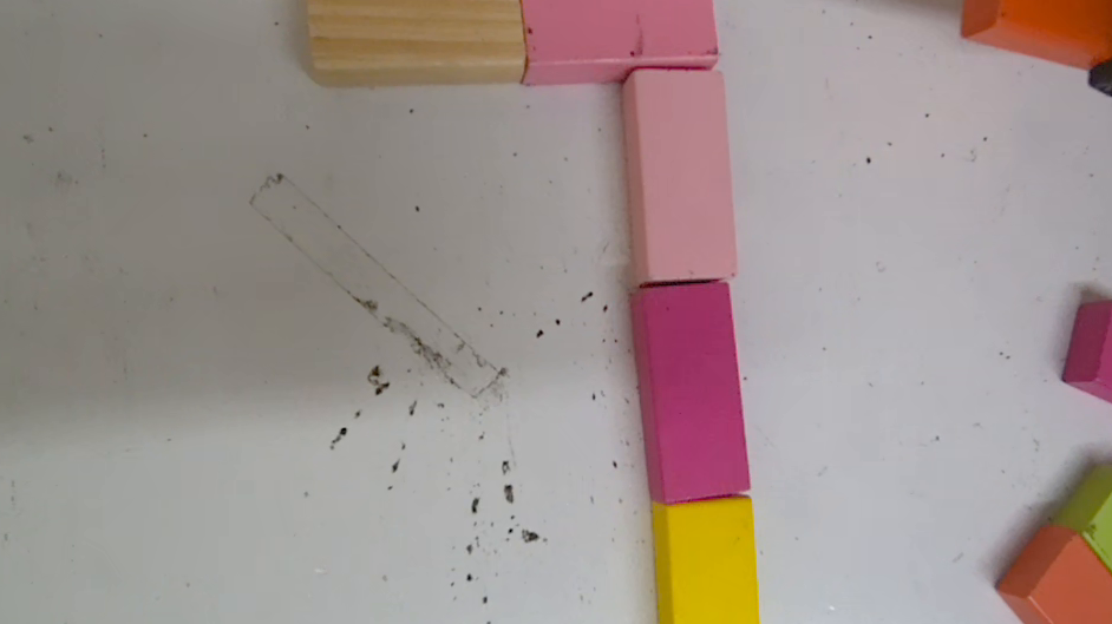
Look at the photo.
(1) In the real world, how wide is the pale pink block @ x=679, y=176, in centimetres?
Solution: 3.3
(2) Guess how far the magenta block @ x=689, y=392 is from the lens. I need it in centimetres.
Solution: 23.8
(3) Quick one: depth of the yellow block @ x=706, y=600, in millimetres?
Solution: 236
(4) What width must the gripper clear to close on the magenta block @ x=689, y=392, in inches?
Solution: 1.2
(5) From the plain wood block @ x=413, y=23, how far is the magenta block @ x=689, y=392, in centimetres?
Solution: 12.8
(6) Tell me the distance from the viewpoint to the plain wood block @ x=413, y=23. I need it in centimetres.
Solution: 22.4
